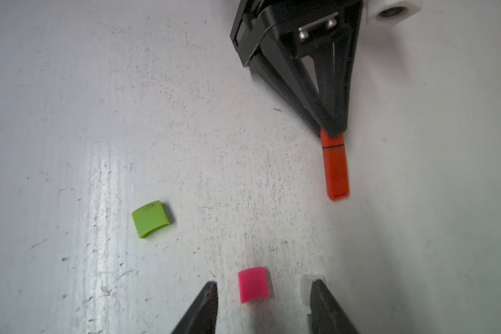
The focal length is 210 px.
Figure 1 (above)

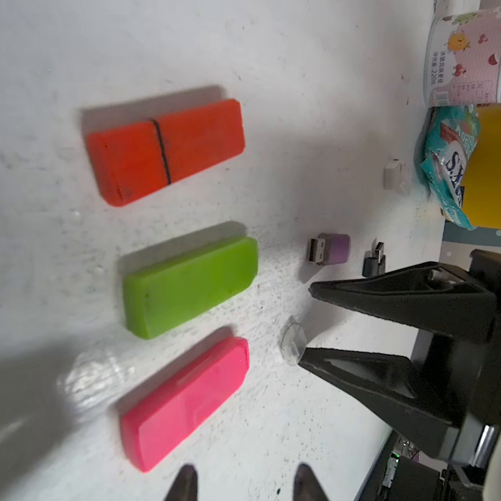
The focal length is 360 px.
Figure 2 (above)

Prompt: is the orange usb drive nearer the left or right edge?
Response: left

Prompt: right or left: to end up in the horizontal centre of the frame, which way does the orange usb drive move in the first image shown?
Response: left

